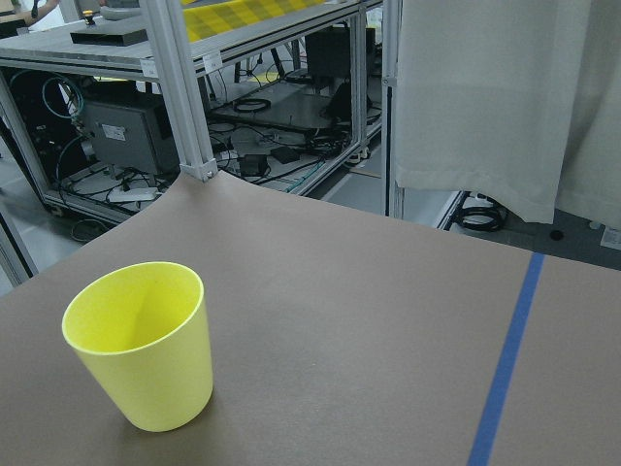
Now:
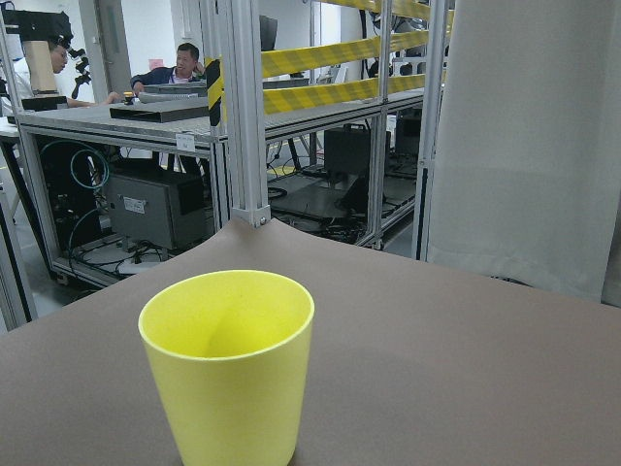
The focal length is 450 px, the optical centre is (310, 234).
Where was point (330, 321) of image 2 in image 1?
[264, 274]
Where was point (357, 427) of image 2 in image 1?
[269, 372]
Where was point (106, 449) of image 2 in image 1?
[69, 403]
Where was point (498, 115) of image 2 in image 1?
[455, 30]
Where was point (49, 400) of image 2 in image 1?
[23, 364]
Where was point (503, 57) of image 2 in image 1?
out of view
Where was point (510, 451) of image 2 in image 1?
[387, 385]
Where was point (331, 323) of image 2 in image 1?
[265, 275]
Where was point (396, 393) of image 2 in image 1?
[307, 339]
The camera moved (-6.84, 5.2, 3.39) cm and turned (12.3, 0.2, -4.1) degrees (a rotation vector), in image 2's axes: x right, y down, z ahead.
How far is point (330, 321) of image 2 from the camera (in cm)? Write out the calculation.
In image 1: (264, 274)
Lens distortion: small
Corrected for the turn = (264, 274) rotated by (-12.3, -0.2, 4.1) degrees = (254, 371)
Shift in x = 254 - 330 = -76 px
Pixels from centre = 254 - 310 = -56 px
Depth = (focal length × move right - pixels from centre × move ahead) / shift = (450 × (-6.84) - (-56) × 3.39) / (-76) = (-3078 - (-189.84)) / (-76) = -2888.16 / (-76) = 38.0 cm
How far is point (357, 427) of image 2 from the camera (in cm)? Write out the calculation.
In image 1: (269, 372)
Lens distortion: small
Corrected for the turn = (269, 372) rotated by (-12.3, -0.2, 4.1) degrees = (249, 483)
Shift in x = 249 - 357 = -108 px
Pixels from centre = 249 - 310 = -61 px
Depth = (focal length × move right - pixels from centre × move ahead) / shift = (450 × (-6.84) - (-61) × 3.39) / (-108) = (-3078 - (-206.79)) / (-108) = -2871.21 / (-108) = 26.6 cm
